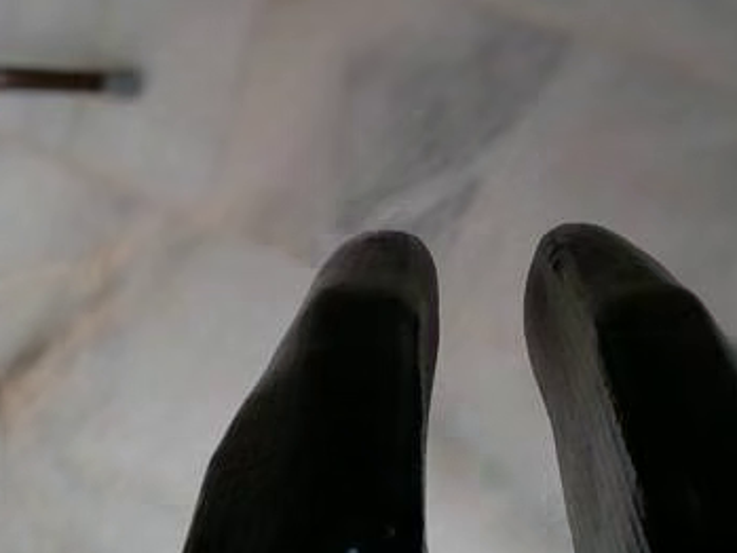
In three-dimensional space, how far apart are point (x=233, y=463) and point (x=186, y=134)? Report lengths in metres. 0.735 m
Need depth of point (x=313, y=180) from the camera. Report lengths in metres. 0.721 m
Which is the more faraway one, point (x=412, y=267) or point (x=72, y=442)? Point (x=72, y=442)
From the camera's point of view, which is nearer: point (x=20, y=260) or point (x=233, y=463)? Point (x=233, y=463)
the depth at point (x=186, y=134)? Report lengths in metres. 0.771 m
